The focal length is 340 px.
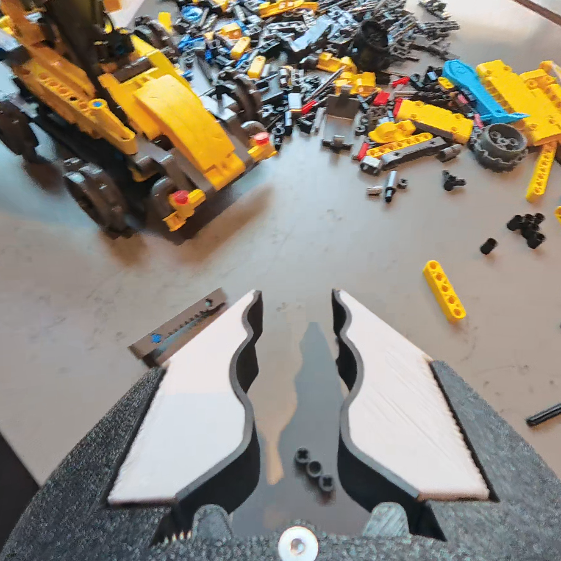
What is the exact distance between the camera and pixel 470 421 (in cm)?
7.1

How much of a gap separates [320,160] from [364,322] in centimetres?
17.6

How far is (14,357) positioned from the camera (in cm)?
17.3

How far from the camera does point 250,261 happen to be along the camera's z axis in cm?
20.9

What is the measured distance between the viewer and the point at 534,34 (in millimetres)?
369

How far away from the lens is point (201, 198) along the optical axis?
19.9 cm

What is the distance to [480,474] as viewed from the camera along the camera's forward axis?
0.194 feet

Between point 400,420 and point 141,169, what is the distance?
6.97 inches

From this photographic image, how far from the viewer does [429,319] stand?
192 mm

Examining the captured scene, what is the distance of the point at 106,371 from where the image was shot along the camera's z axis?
0.170m

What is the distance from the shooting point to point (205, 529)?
0.052m

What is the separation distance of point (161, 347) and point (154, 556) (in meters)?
0.138

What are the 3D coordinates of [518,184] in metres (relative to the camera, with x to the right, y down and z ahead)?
(0.177, -0.068, 0.255)

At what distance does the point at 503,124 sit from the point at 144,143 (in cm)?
25.3

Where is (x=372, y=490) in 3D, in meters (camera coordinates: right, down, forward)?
(0.019, 0.043, 0.063)

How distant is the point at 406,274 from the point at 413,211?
52mm

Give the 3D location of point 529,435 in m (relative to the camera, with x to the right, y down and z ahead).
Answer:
(0.128, 0.080, 0.157)
